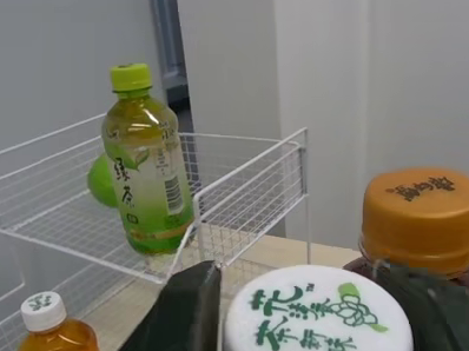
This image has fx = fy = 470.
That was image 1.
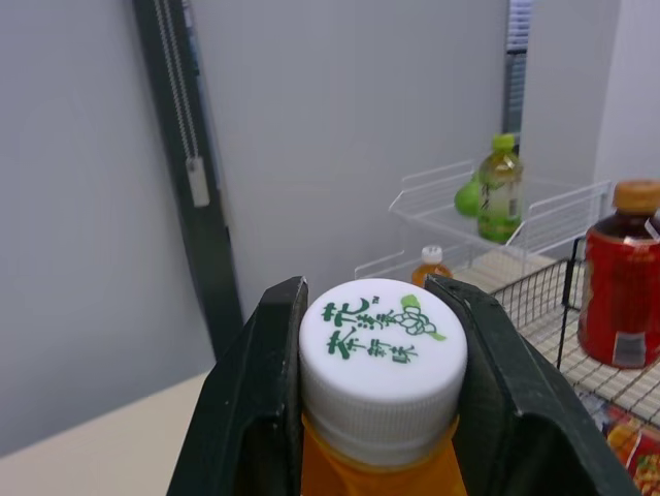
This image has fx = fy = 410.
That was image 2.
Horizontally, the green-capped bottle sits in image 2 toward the right.
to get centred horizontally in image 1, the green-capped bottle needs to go right.
